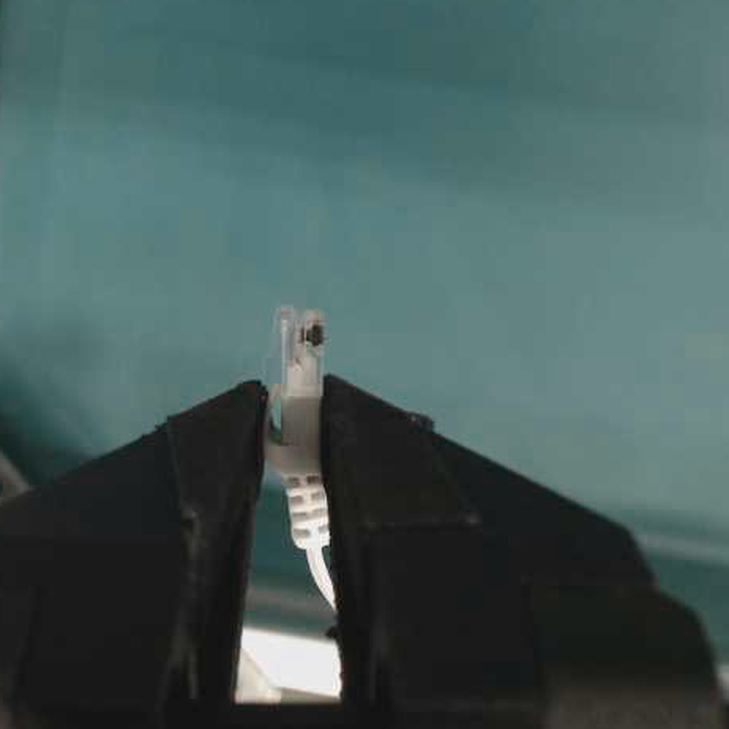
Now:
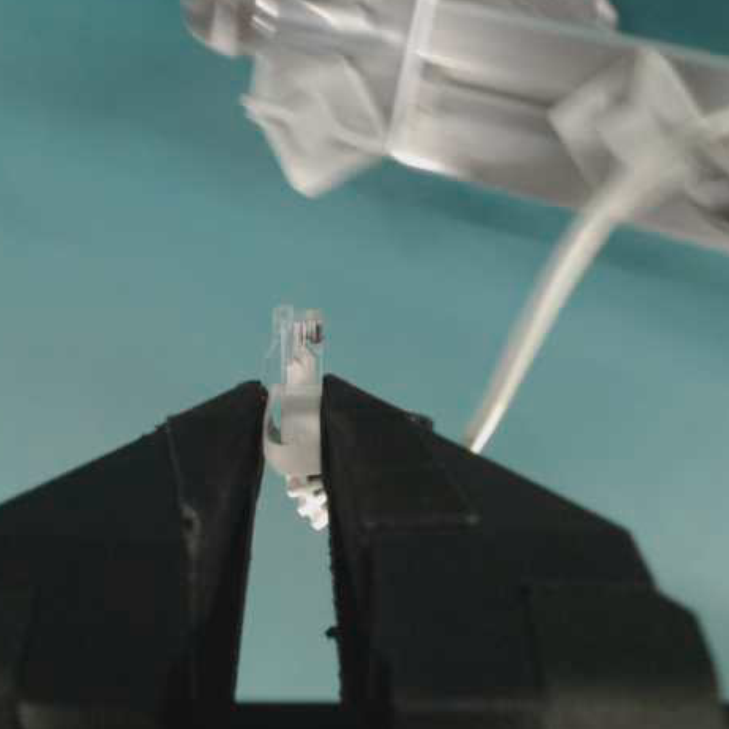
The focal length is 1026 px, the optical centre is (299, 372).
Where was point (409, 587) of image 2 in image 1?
on the gripper
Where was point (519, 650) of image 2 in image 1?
on the gripper
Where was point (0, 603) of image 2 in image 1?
on the gripper
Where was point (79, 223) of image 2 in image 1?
out of view
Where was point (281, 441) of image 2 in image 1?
moved
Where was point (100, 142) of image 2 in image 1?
out of view
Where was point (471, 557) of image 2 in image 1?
on the gripper
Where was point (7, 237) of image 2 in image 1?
out of view
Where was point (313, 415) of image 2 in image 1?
moved
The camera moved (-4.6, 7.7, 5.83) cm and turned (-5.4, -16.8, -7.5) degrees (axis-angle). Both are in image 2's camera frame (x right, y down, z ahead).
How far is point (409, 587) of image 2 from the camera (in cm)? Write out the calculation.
Match in image 1: it moves with the camera, so can't triangulate
Depth by eye ≈ 8.9 cm
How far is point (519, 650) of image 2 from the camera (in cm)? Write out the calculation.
Match in image 1: it moves with the camera, so can't triangulate
Depth by eye ≈ 8.0 cm
